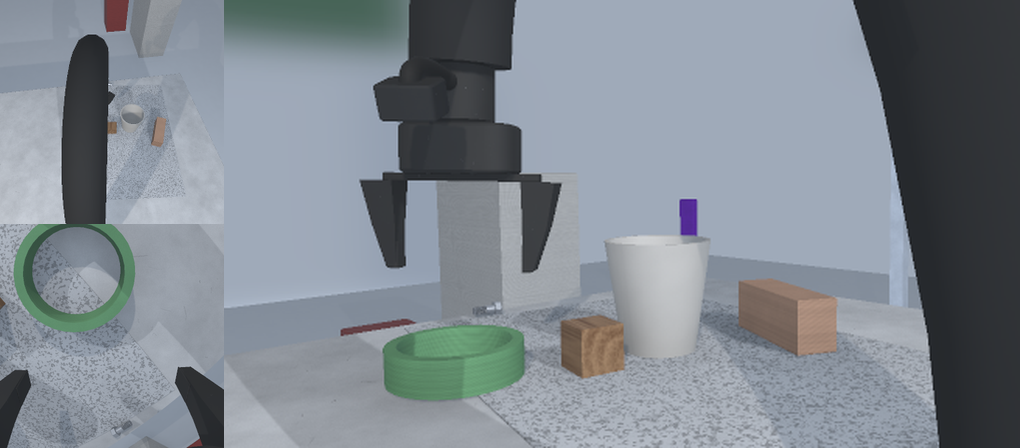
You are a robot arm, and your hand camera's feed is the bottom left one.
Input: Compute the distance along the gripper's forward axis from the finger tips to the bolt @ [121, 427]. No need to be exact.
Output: 6 cm.
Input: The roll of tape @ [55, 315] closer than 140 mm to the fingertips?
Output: Yep.
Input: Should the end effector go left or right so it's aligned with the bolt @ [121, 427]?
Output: Right.
